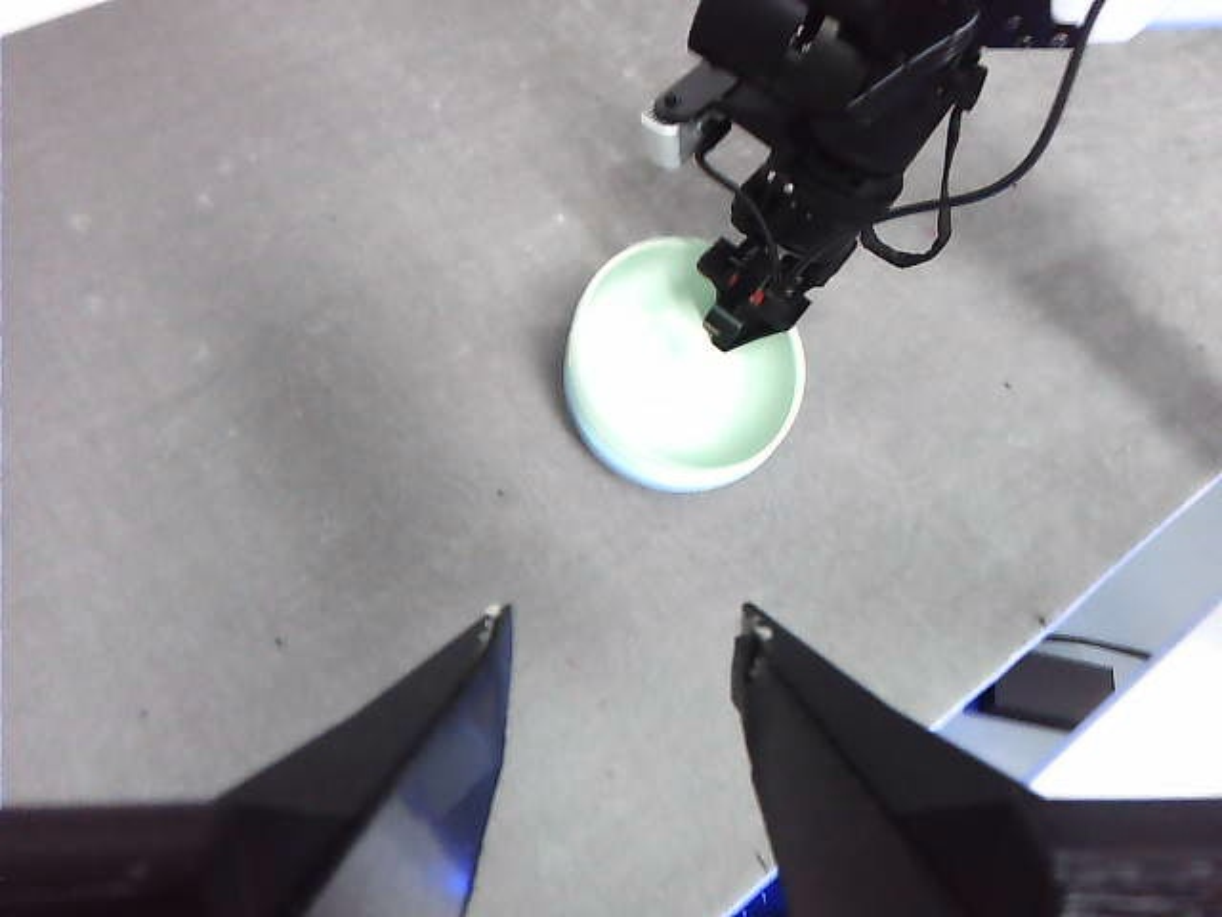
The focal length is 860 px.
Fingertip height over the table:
35.3cm
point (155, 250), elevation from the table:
0.0cm
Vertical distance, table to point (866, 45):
26.0cm
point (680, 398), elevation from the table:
2.6cm
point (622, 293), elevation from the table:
5.6cm
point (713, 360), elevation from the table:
3.6cm
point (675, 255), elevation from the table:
7.0cm
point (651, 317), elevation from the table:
4.2cm
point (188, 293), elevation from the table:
0.0cm
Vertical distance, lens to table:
48.3cm
